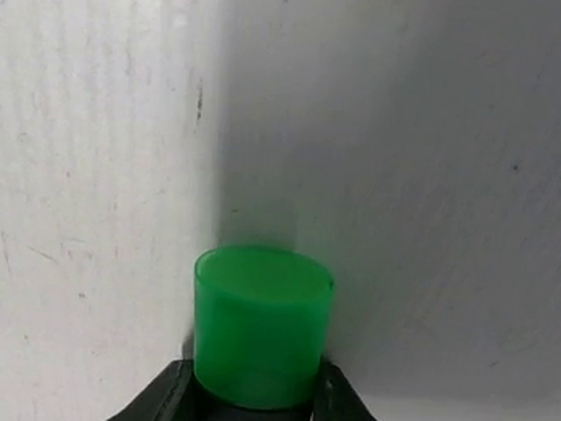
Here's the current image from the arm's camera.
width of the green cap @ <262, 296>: 2.5 cm
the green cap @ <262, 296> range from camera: 11.2 cm
